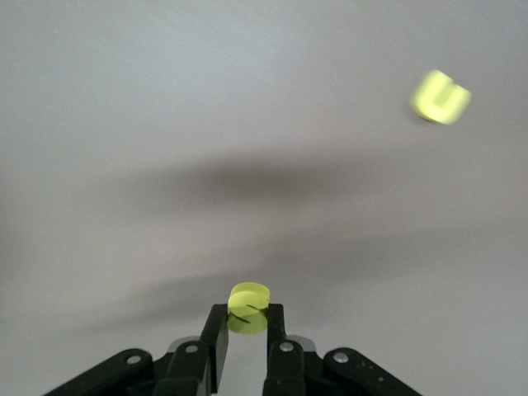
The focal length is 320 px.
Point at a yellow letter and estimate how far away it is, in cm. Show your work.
Pixel: (249, 301)
Endpoints: (248, 282), (248, 334)
Size in the image = 334 - 282 = 52 px
Real size ≈ 2.4 cm
Distance from the camera = focal length · real size / size in the image = 320 · 2.4 / 52 = 14.8 cm
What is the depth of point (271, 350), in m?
0.116
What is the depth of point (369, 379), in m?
0.097
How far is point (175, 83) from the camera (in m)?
0.178
